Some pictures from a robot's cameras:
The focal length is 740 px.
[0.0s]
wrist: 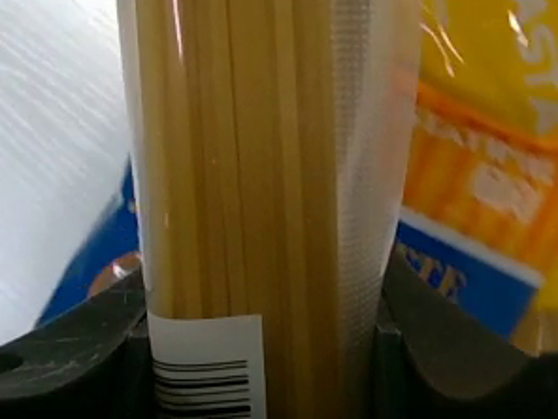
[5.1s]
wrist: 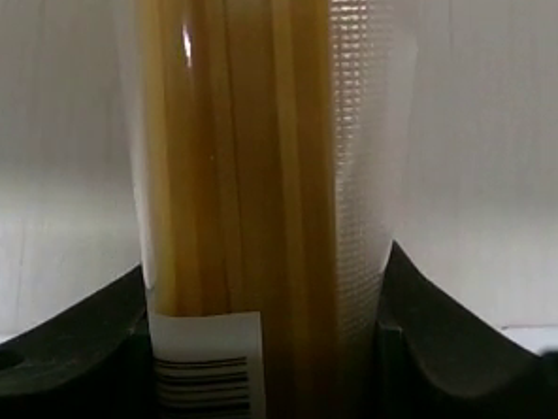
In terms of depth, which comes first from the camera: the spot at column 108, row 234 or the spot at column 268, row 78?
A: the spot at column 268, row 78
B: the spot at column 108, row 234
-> A
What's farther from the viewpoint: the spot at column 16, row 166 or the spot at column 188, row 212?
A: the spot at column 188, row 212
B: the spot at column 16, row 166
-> B
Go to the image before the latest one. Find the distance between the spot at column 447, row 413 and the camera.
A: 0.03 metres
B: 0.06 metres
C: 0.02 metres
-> A
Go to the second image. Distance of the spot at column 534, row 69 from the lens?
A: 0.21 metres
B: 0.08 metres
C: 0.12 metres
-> A
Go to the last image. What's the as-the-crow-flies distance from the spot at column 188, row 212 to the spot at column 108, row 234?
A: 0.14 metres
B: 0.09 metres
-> B
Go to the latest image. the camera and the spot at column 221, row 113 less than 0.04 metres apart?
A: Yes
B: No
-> B
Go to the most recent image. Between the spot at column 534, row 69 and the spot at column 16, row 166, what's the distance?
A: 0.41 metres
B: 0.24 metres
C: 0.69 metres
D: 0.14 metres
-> D
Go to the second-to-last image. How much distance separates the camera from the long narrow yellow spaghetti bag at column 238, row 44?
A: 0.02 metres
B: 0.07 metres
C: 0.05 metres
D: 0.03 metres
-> B
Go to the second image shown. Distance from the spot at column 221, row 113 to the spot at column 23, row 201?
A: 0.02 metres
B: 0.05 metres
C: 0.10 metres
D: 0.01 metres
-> C
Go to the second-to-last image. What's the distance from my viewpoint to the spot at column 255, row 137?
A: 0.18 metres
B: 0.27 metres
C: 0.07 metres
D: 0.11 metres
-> C
